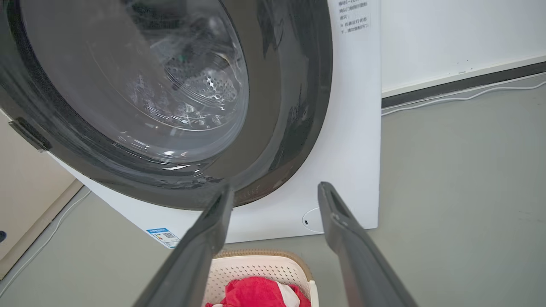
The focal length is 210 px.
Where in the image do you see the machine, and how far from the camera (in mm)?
[354,149], 323 mm

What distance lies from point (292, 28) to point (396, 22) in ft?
2.063

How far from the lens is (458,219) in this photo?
449mm

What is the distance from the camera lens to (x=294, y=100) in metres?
0.250

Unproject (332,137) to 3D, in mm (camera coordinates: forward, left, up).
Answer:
(311, -88, 49)

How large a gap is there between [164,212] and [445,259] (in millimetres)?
596

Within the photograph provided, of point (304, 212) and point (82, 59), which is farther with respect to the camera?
point (304, 212)

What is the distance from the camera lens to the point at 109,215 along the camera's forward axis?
0.910m

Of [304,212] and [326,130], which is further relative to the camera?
[304,212]

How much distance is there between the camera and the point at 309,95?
0.243 meters

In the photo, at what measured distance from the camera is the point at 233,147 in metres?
0.318

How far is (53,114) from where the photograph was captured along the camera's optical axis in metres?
0.319

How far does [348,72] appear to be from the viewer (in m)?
0.249

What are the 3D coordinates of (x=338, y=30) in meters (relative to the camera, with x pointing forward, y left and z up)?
(0.222, -0.070, 0.150)

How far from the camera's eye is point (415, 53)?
2.195 ft

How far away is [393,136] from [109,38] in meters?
0.772

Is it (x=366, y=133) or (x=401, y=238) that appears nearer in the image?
(x=366, y=133)

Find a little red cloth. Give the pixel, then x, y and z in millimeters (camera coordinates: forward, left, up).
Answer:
(256,291), at (384, 31, -228)

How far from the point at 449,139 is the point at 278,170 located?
609mm
